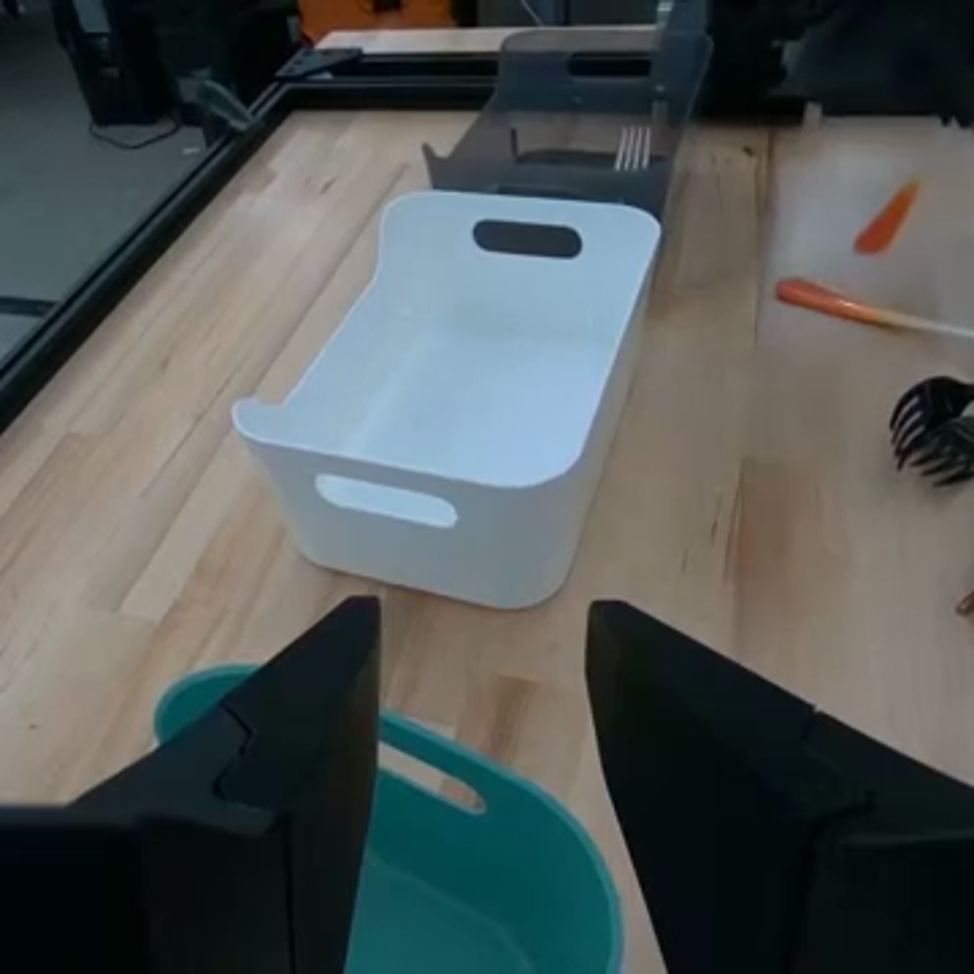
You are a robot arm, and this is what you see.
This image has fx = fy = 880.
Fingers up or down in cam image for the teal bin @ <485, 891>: Down.
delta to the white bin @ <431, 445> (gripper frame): 0.4 centimetres to the left, then 6.9 centimetres down, then 32.0 centimetres forward.
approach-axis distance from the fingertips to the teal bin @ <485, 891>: 11.2 centimetres.
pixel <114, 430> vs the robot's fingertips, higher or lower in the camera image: Higher.
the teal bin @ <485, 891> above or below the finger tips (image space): Below.
